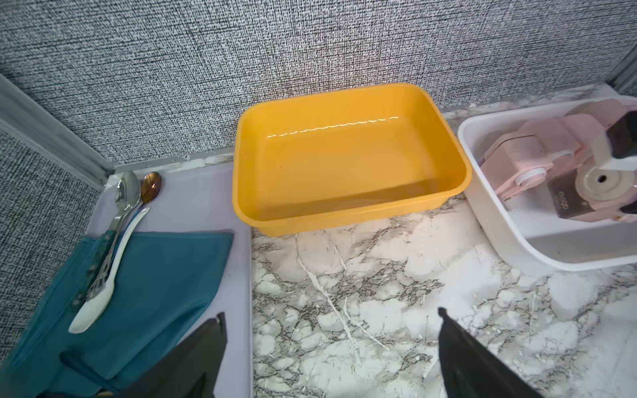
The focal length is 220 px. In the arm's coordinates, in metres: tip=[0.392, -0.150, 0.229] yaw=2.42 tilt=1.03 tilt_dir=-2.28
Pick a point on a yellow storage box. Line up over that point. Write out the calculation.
Yellow storage box: pixel (344, 217)
Where the gripper would land: (328, 344)
Gap right in the picture ≈ 0.022 m
Gap up in the picture ≈ 0.135 m
Picture right, in the arm's axes = (cos(yaw), sin(yaw)) = (cos(2.42), sin(2.42)) = (-0.751, 0.661)
Picture up, in the arm's axes = (-sin(yaw), cos(yaw)) = (-0.661, -0.751)
Move = gap right × picture right + gap up × picture up = 0.022 × (-0.751, 0.661) + 0.135 × (-0.661, -0.751) = (-0.106, -0.087) m
Goal = tip + move = (0.392, -0.150) + (-0.106, -0.087) = (0.286, -0.237) m
Length of the move = √((-0.106)² + (-0.087)²) = 0.137 m
Lined up already (within 0.02 m)? 0.137 ≥ 0.02, so no
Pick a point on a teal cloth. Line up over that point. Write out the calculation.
Teal cloth: pixel (165, 276)
Where the gripper would land: (328, 344)
Gap right in the picture ≈ -0.237 m
Gap up in the picture ≈ 0.080 m
Picture right, in the arm's axes = (cos(yaw), sin(yaw)) = (cos(2.42), sin(2.42)) = (-0.751, 0.661)
Picture up, in the arm's axes = (-sin(yaw), cos(yaw)) = (-0.661, -0.751)
Move = gap right × picture right + gap up × picture up = -0.237 × (-0.751, 0.661) + 0.080 × (-0.661, -0.751) = (0.125, -0.217) m
Goal = tip + move = (0.392, -0.150) + (0.125, -0.217) = (0.517, -0.367) m
Length of the move = √(0.125² + (-0.217)²) = 0.250 m
Lined up already (within 0.02 m)? 0.250 ≥ 0.02, so no
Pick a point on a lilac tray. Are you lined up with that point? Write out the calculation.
Lilac tray: pixel (193, 207)
Where the gripper would land: (328, 344)
Gap right in the picture ≈ -0.232 m
Gap up in the picture ≈ 0.191 m
Picture right, in the arm's axes = (cos(yaw), sin(yaw)) = (cos(2.42), sin(2.42)) = (-0.751, 0.661)
Picture up, in the arm's axes = (-sin(yaw), cos(yaw)) = (-0.661, -0.751)
Move = gap right × picture right + gap up × picture up = -0.232 × (-0.751, 0.661) + 0.191 × (-0.661, -0.751) = (0.048, -0.297) m
Goal = tip + move = (0.392, -0.150) + (0.048, -0.297) = (0.440, -0.447) m
Length of the move = √(0.048² + (-0.297)²) = 0.301 m
Lined up (within 0.02 m)? 0.301 ≥ 0.02, so no
